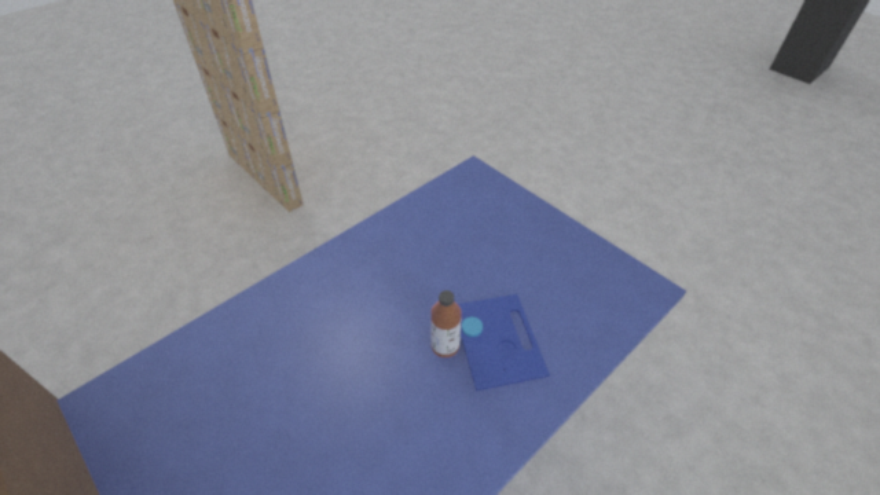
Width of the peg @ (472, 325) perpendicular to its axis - 5 centimetres
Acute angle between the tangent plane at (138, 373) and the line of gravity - 90°
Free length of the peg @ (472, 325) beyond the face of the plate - 1 centimetre
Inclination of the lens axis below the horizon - 47°
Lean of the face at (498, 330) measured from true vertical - 90°
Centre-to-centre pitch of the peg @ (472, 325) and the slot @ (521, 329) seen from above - 11 centimetres
